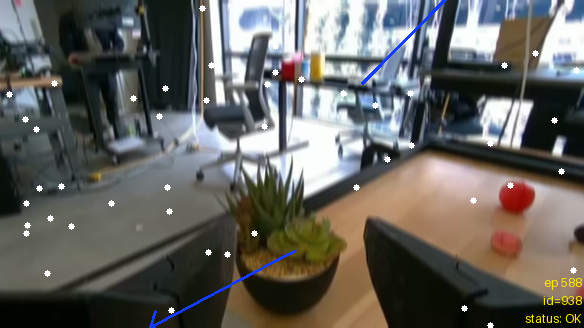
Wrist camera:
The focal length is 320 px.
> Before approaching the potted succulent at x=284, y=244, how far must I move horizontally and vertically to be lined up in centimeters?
0.1 centimeters to the left and 10.7 centimeters down
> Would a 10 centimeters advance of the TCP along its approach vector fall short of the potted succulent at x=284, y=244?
Yes
